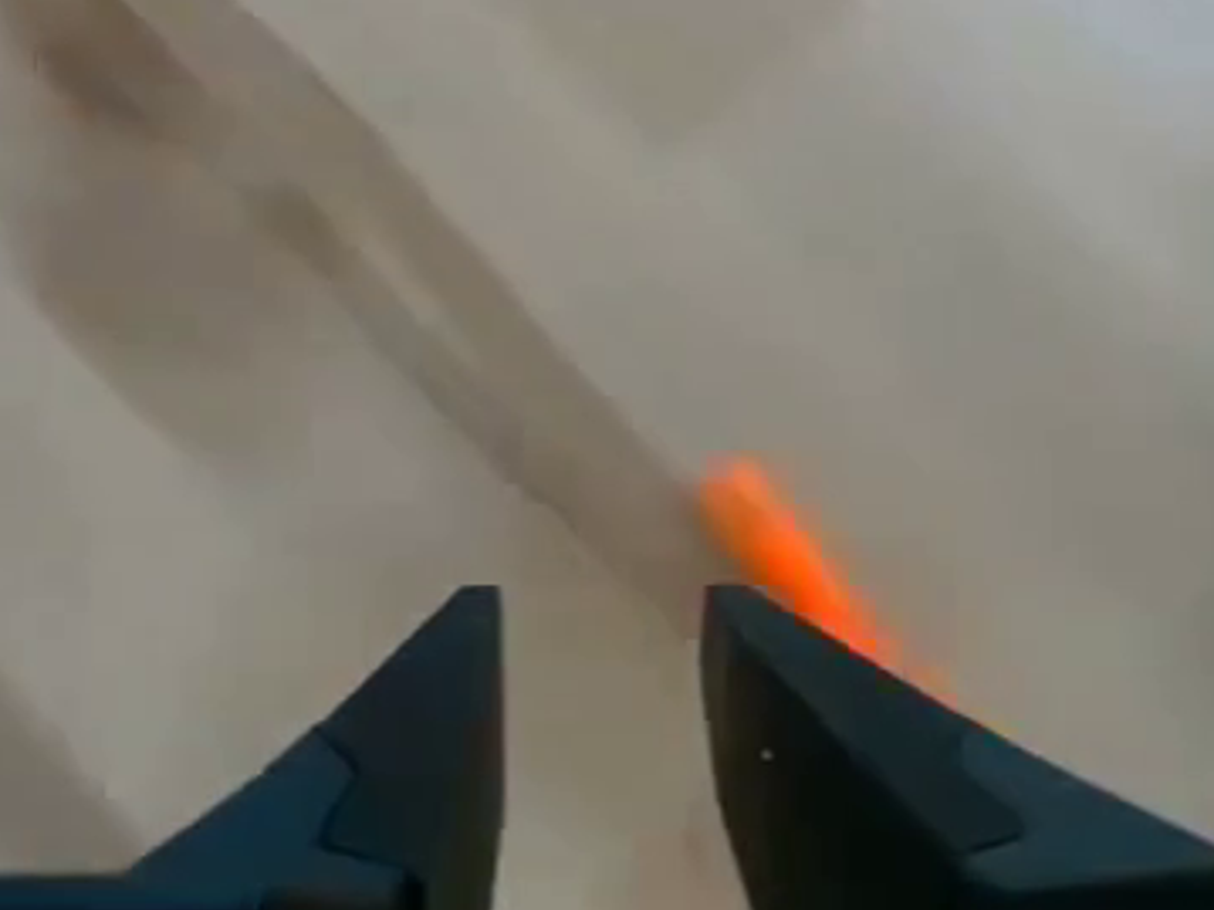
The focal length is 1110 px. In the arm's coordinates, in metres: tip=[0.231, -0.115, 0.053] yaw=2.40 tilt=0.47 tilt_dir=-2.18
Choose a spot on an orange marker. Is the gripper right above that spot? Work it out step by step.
Orange marker: at (789, 573)
Spot straight below the gripper: (612, 615)
Error right in the picture ~ 0.028 m
Error up in the picture ~ 0.007 m
Picture right, in the arm's axes = (cos(yaw), sin(yaw)) = (cos(2.40), sin(2.40)) = (-0.737, 0.675)
Picture up, in the arm's axes = (-sin(yaw), cos(yaw)) = (-0.675, -0.737)
Move = error right * picture right + error up * picture up = 0.028 * (-0.737, 0.675) + 0.007 * (-0.675, -0.737) = (-0.025, 0.014) m
New position = tip + move = (0.231, -0.115) + (-0.025, 0.014) = (0.206, -0.101) m
Distance to move = sqrt((-0.025)**2 + 0.014**2) = 0.029 m
Lined up (within 0.02 m)? 0.029 >= 0.02, so no
